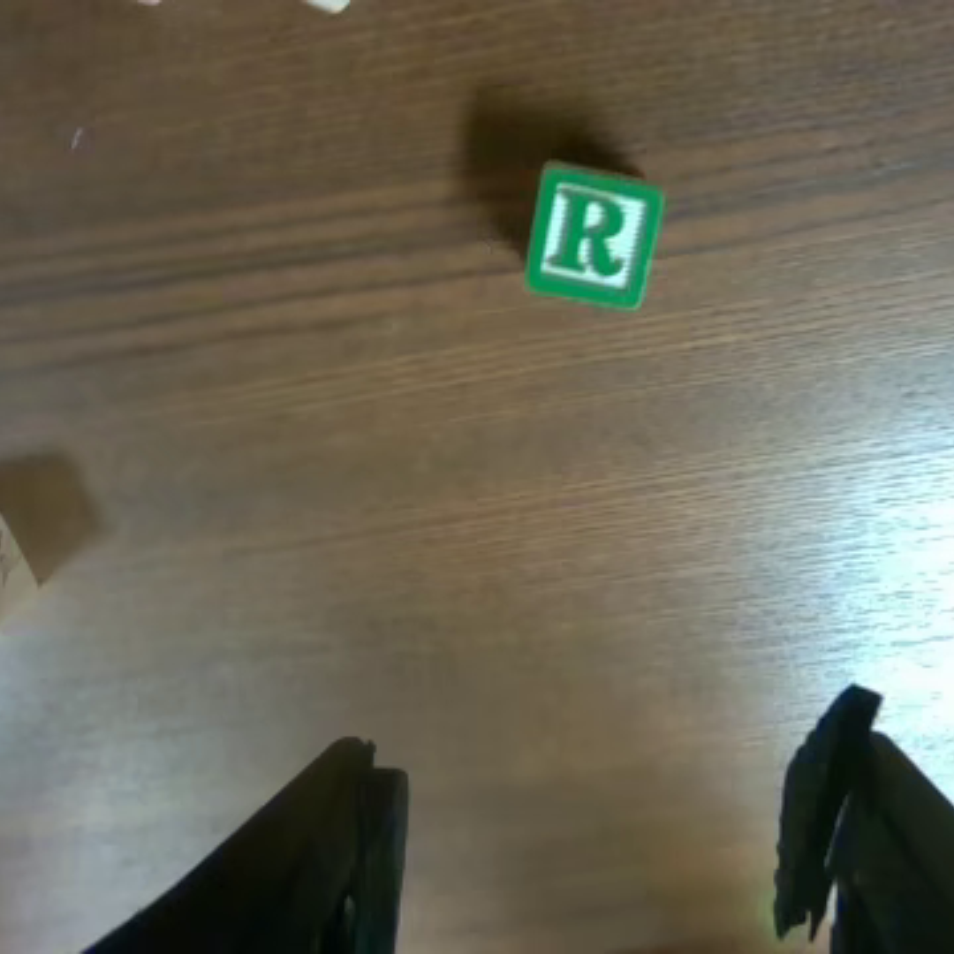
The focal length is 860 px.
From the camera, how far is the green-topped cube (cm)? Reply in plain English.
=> 21.3 centimetres or so.
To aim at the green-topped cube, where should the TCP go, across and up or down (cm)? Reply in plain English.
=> Translate 1.0 centimetres to the right and 4.2 centimetres up.
